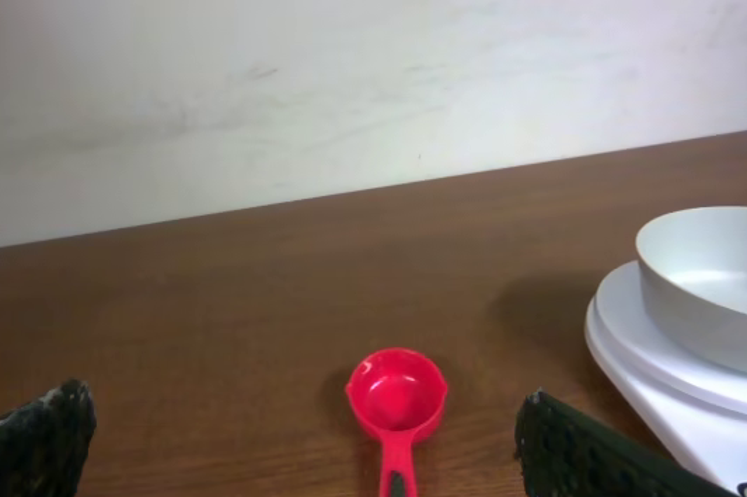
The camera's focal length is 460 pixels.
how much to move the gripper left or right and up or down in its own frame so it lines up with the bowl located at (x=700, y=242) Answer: In gripper coordinates, pointing the fingers straight at the bowl located at (x=700, y=242) calls for a shift of 25.7 cm to the right and 5.3 cm down.
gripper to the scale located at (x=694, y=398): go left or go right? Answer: Hmm, right.
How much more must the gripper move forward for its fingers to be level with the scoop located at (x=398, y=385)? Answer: Around 16.5 cm to go.
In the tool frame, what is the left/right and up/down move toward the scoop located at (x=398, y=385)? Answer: Shift 5.8 cm to the right and 14.3 cm down.
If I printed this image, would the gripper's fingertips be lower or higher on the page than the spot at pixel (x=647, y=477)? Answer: In the image, the gripper's fingertips appear higher than the spot at pixel (x=647, y=477).
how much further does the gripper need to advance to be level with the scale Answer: Estimated 11.3 cm.
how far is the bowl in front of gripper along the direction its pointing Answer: 20.1 cm along the approach axis.
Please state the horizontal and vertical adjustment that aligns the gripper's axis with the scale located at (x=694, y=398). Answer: Aligning the claw with the scale located at (x=694, y=398) in the gripper's own frame takes 20.6 cm to the right and 10.5 cm down.
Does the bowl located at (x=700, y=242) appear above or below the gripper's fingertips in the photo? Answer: The bowl located at (x=700, y=242) appears above the gripper's fingertips in the photo.
